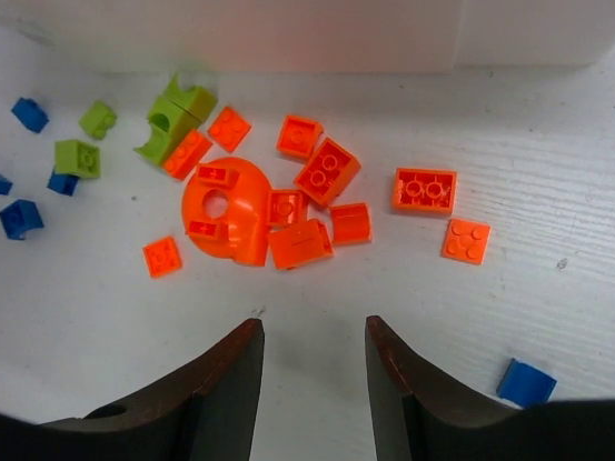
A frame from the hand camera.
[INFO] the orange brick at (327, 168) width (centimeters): 1.8
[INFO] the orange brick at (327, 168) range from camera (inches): 7.1
